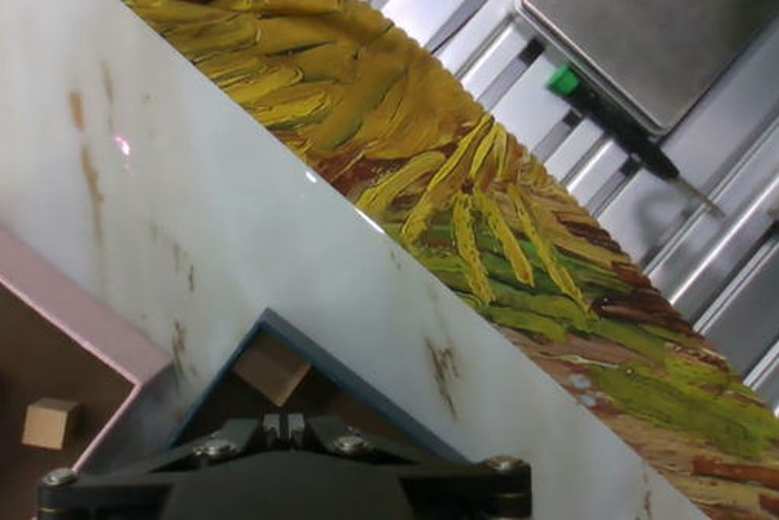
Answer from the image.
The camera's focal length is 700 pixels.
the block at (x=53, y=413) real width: 2.3 cm
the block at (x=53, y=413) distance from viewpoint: 34.1 cm
